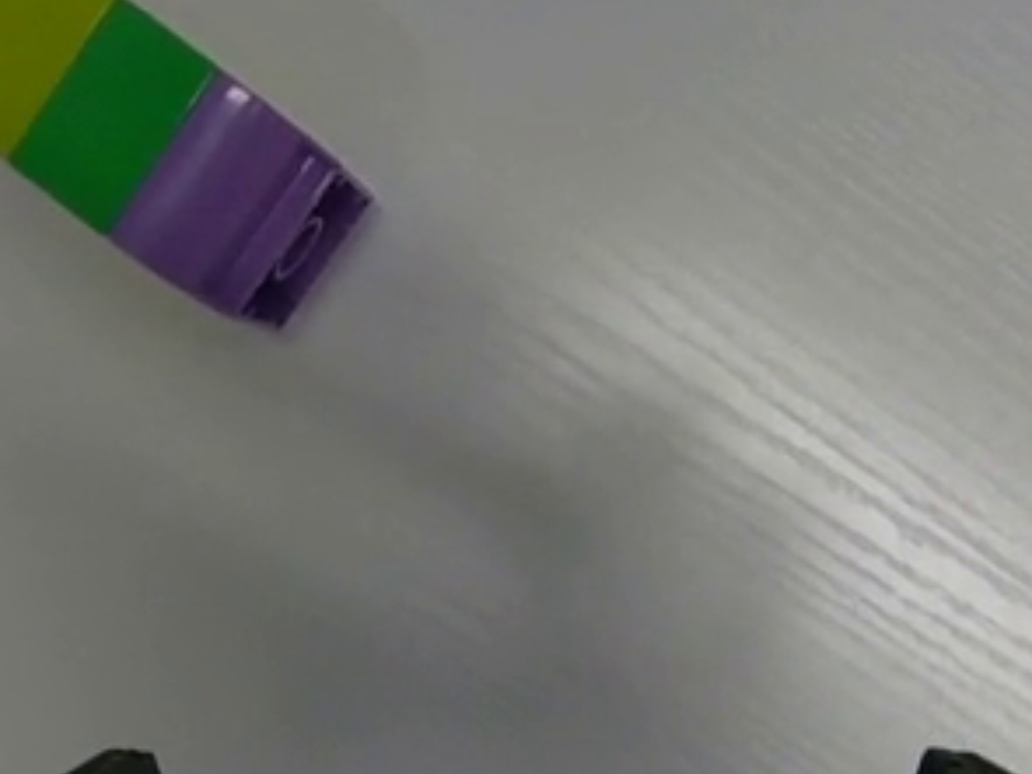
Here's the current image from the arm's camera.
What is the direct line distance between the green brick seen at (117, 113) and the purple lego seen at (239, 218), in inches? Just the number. 0.9
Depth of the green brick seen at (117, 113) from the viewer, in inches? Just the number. 8.3
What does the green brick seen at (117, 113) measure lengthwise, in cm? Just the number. 3.0
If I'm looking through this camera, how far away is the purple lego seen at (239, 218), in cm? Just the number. 21.7
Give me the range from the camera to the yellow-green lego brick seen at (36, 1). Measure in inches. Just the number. 8.2
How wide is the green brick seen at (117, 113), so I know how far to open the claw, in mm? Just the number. 18
